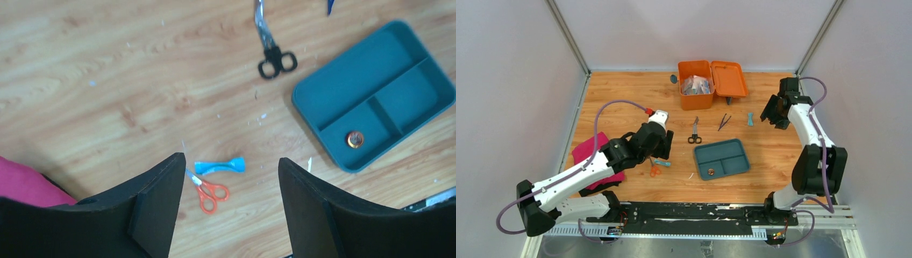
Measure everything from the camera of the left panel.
width of the small gold disc near 354,138 ... 1.2 inches
measured distance the blue packet near 219,166 to the teal divided tray near 372,80 ... 11.0 inches
the blue packet near 219,166 distance from viewpoint ... 13.7 inches
